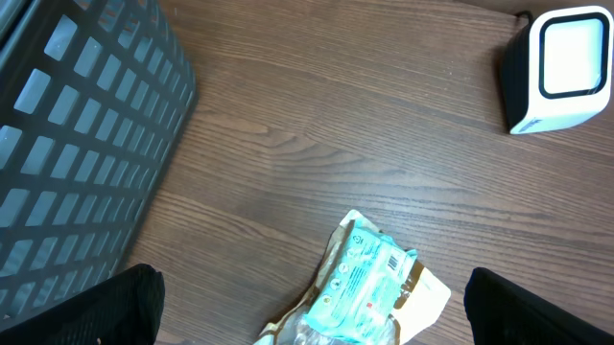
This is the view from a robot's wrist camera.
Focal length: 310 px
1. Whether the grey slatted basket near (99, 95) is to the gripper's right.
Nope
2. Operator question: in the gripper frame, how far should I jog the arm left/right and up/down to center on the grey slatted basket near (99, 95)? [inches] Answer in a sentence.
To line the gripper up with the grey slatted basket near (99, 95) in its own frame, it should move 6 inches to the left and 1 inch up.
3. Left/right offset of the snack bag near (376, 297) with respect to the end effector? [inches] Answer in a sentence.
Relative to the jaws, the side-to-side position of the snack bag near (376, 297) is 3 inches to the right.
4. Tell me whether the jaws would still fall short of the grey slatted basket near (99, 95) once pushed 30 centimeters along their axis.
Nope
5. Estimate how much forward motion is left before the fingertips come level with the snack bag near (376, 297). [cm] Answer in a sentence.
The forward distance from the fingertips along the gripper's pointing direction to the snack bag near (376, 297) is 17 centimeters.
